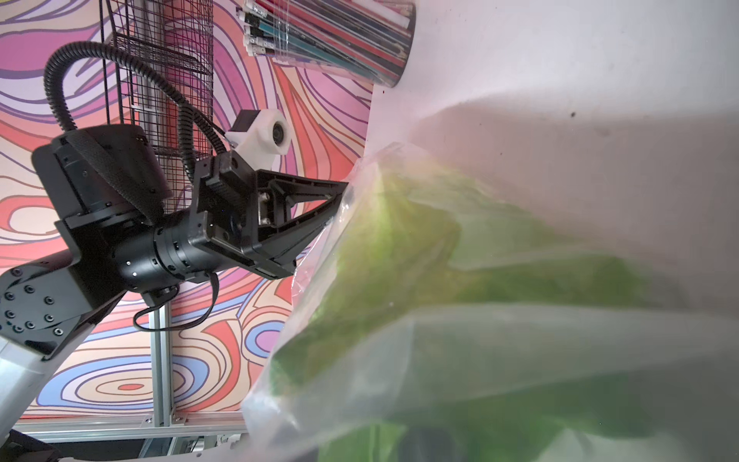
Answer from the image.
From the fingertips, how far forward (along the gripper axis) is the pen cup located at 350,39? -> Approximately 0.279 m
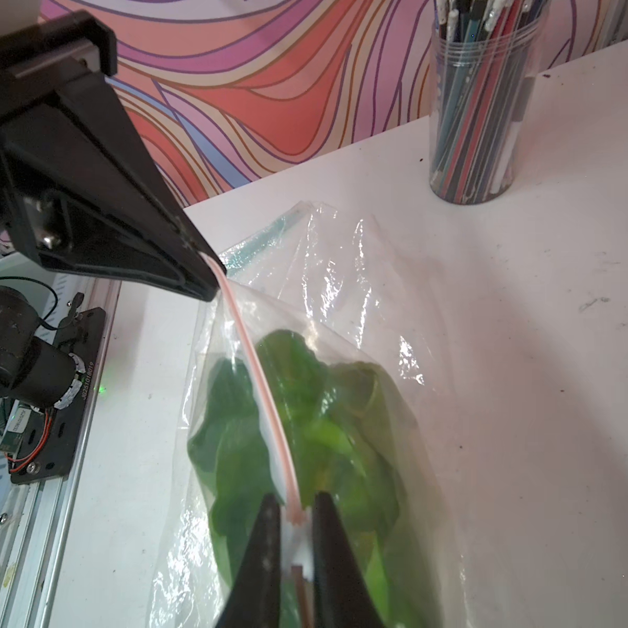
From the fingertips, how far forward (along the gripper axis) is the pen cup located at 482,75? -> Approximately 0.272 m
